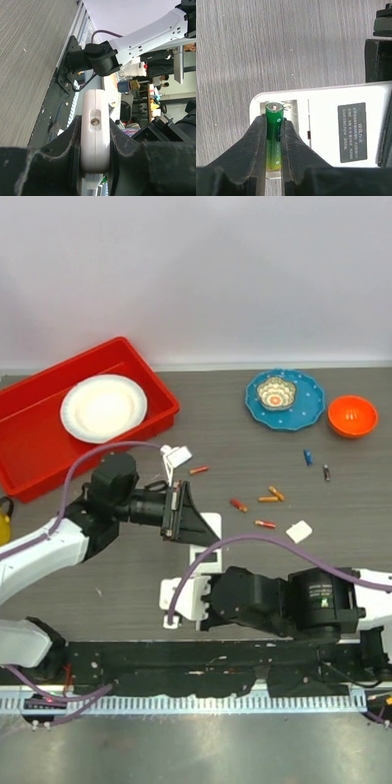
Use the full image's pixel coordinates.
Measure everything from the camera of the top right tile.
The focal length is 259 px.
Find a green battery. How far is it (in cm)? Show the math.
Pixel: (274, 126)
Opposite edges: (274, 102), (274, 171)
Span in the image = 171 - 102 = 69 px
True span: about 3.7 cm
Distance = focal length * true span / span in the image = 259 * 3.7 / 69 = 13.9 cm
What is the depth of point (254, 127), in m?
0.121
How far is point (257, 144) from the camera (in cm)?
10.1
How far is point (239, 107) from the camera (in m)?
0.328
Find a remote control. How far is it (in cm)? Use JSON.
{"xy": [350, 131], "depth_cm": 15.2}
